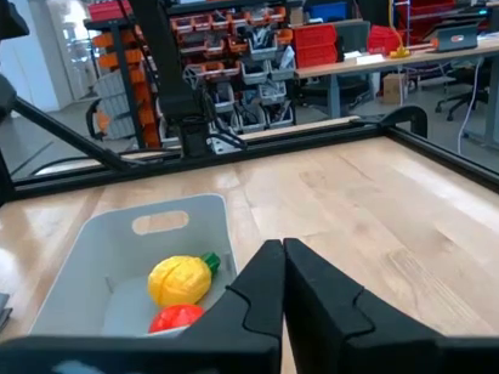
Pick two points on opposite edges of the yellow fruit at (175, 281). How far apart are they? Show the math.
True size ≈ 5.5 cm
Opposite edges: (148, 281), (210, 281)
Size in the image = 210 - 148 = 62 px
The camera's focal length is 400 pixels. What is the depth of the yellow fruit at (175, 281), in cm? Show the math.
Distance = focal length × true size / size in the image = 400 × 5.5 / 62 = 35.5 cm
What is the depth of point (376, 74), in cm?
340.0
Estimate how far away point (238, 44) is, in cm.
202.6
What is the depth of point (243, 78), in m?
2.058
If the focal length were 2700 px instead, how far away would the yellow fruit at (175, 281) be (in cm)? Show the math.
Distance = focal length × true size / size in the image = 2700 × 5.5 / 62 = 239.5 cm
